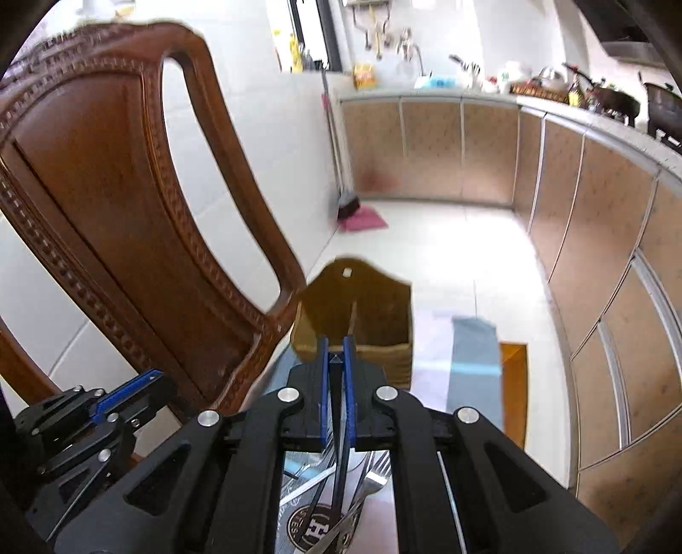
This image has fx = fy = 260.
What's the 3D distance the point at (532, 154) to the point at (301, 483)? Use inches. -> Roughly 62.4 in.
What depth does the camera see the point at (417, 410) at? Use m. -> Roughly 0.068 m.
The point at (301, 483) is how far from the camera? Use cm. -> Roughly 27.1 cm.
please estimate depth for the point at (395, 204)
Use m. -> Roughly 1.726 m.
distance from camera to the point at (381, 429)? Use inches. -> Roughly 2.6 in.
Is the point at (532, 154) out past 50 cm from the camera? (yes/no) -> Yes.
